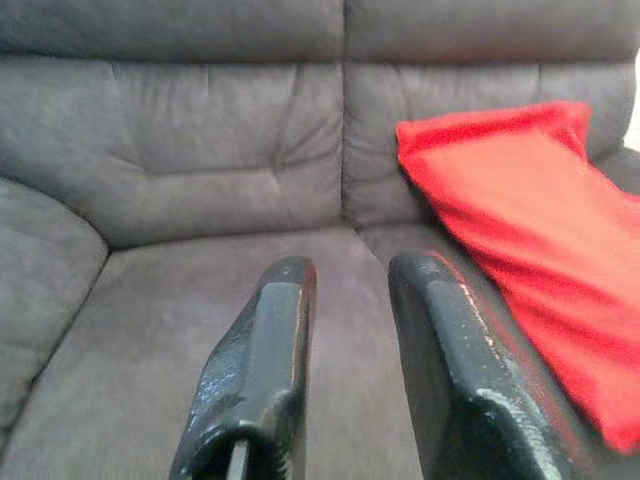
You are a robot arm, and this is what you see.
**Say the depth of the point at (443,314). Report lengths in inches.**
2.6 inches.

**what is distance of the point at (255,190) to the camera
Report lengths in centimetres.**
74.5 centimetres.

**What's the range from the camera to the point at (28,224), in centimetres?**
59.1 centimetres.

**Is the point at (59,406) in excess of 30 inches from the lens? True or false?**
False.

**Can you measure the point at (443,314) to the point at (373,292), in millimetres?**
552 millimetres.

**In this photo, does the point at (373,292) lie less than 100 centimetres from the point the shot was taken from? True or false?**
True.

